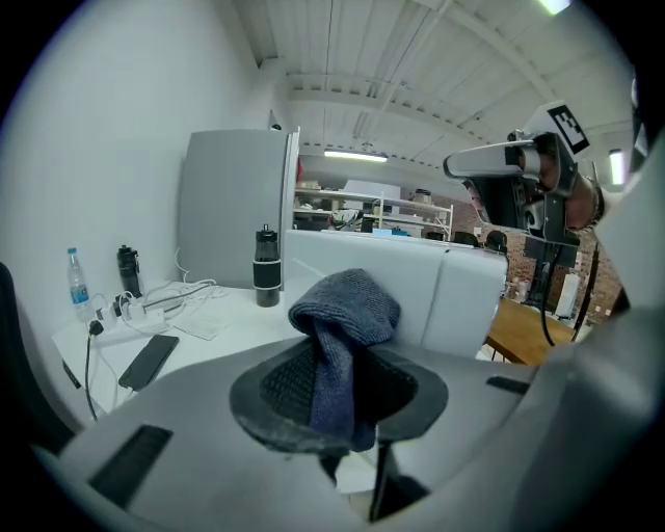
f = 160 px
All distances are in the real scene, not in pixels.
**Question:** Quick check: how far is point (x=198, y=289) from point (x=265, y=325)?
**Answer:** Approximately 0.37 meters.

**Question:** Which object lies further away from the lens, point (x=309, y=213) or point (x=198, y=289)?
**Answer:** Point (x=309, y=213).

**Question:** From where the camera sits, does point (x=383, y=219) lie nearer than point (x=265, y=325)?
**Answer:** No.

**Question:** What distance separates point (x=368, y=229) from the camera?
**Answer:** Approximately 2.95 meters.

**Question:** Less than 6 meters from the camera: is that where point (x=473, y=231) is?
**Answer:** Yes.

